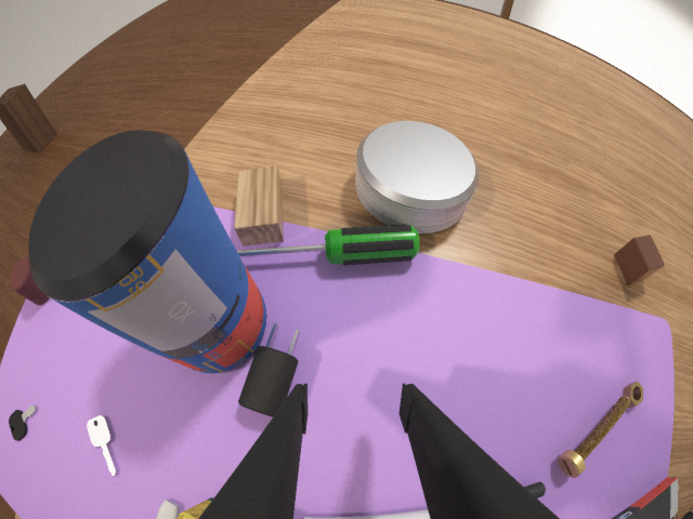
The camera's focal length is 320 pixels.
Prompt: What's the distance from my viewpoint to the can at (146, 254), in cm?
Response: Roughly 7.0 cm

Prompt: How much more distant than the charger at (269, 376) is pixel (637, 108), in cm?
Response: Roughly 20.6 cm

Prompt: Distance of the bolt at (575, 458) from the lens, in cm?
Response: Roughly 12.5 cm

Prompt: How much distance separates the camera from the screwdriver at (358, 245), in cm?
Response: Roughly 18.3 cm

